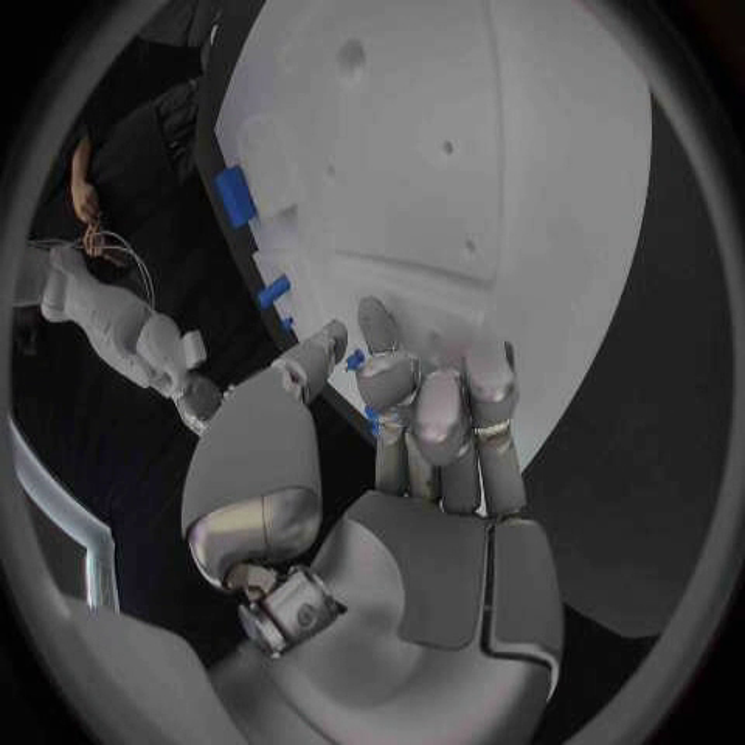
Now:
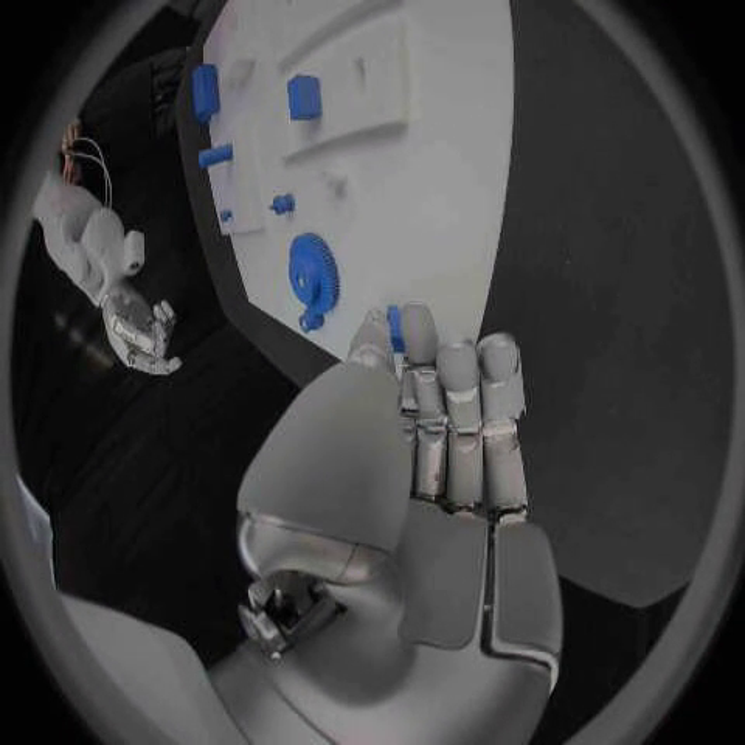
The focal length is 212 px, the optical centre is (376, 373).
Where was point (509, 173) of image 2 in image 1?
[549, 436]
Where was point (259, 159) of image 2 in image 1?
[320, 300]
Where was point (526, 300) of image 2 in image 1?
[543, 487]
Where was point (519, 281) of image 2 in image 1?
[540, 479]
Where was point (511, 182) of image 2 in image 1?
[548, 441]
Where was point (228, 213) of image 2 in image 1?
[290, 319]
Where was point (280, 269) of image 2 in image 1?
[348, 377]
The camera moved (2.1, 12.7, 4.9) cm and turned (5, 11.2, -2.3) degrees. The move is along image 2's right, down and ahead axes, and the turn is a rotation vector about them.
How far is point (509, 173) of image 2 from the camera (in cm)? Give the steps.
Same point in image 1: (549, 436)
Lens distortion: too large to triangulate
Depth by eye ≈ 7.5 cm
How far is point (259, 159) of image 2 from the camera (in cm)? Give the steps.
Same point in image 1: (320, 300)
Lens distortion: too large to triangulate
Depth by eye ≈ 15.3 cm
